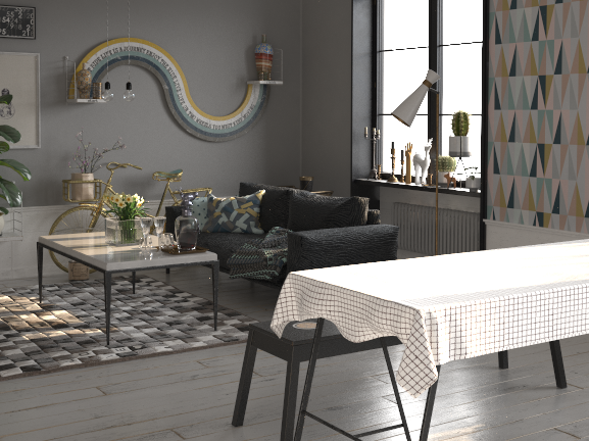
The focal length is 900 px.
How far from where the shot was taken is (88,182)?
7.83 meters

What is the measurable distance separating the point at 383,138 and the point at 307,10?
155cm

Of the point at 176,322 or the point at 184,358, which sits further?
the point at 176,322

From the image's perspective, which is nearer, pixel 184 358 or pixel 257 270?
pixel 184 358

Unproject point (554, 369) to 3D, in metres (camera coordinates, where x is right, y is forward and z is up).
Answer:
(1.33, 4.59, -0.76)

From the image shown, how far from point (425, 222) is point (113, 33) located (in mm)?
3225

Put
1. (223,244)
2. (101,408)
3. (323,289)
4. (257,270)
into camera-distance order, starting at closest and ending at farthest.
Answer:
(323,289)
(101,408)
(257,270)
(223,244)

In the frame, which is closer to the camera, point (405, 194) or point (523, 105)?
point (523, 105)

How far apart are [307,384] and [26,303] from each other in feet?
12.2

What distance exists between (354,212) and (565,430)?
2.92 metres

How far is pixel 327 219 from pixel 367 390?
2.27m

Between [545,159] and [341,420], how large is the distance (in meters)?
2.95

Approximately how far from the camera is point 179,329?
5.92 metres

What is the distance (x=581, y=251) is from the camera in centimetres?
396

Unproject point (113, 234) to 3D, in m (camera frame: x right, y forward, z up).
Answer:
(-1.19, 6.11, -0.09)

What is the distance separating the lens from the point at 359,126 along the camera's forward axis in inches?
328

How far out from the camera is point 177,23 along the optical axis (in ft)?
27.5

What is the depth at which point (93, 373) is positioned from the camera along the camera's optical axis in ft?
16.4

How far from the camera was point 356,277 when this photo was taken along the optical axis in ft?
11.1

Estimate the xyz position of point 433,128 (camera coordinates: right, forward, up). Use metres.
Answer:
(1.19, 7.66, 0.79)

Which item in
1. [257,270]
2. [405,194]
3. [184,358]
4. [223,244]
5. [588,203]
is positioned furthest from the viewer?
[405,194]

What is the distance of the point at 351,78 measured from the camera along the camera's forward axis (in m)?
8.26

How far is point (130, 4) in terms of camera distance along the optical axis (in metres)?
8.13
